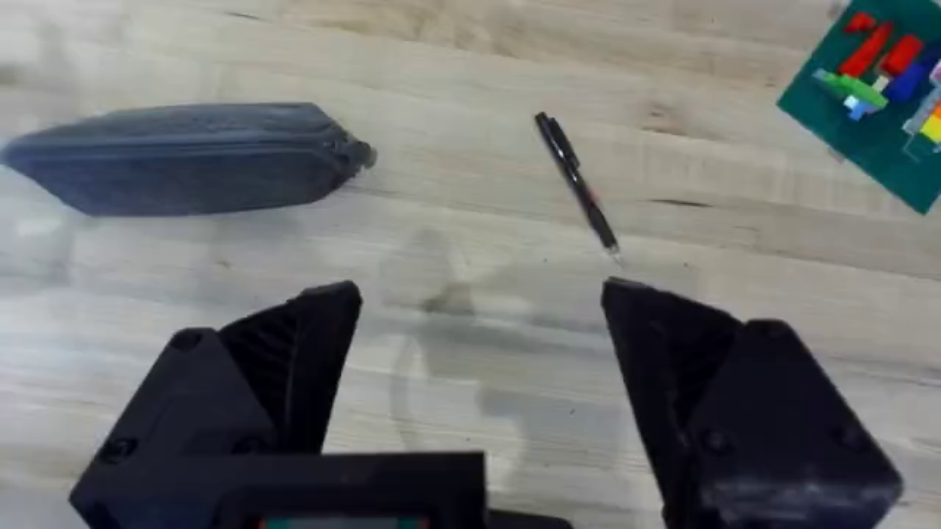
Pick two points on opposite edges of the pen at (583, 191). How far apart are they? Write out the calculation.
Real size ≈ 13.4 cm
Endpoints: (541, 113), (617, 253)
Size in the image = √((617 − 541)² + (253 − 113)²) = 159 px
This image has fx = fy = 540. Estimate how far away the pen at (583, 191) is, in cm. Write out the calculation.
Depth = focal length × real size ÷ size in the image = 540 × 13.4 ÷ 159 = 45.5 cm
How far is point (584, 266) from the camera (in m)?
0.455
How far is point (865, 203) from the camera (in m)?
0.465
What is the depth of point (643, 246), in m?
0.457
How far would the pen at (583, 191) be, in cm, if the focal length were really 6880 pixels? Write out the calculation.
Depth = focal length × real size ÷ size in the image = 6880 × 13.4 ÷ 159 = 579.8 cm
